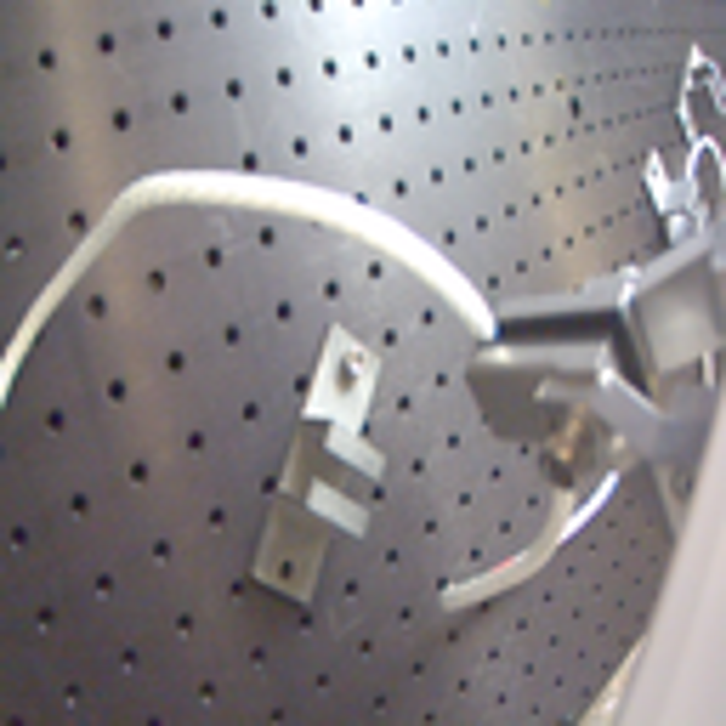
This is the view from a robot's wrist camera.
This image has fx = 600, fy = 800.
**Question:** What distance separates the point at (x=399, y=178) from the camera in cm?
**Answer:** 28.3 centimeters

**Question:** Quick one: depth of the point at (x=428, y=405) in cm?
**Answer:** 29.0 centimeters

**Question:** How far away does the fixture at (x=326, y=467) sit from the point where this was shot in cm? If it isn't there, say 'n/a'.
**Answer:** 23.5 centimeters

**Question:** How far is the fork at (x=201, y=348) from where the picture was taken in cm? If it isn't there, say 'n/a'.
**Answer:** n/a

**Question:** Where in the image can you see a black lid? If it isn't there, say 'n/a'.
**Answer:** n/a

